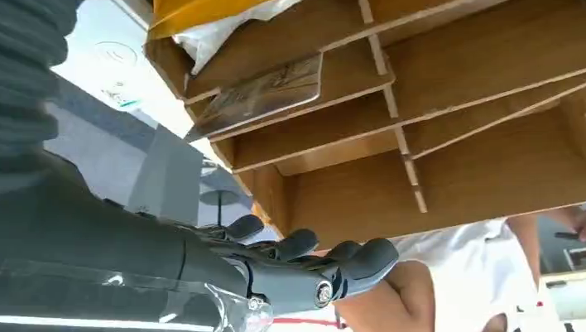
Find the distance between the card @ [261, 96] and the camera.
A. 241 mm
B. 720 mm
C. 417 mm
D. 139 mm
D
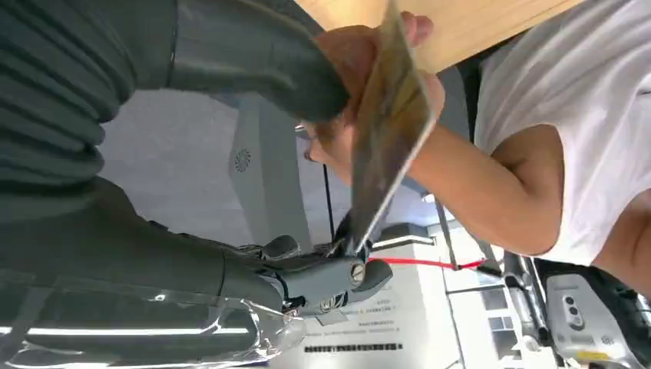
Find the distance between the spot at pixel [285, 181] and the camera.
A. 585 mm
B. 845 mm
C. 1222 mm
C
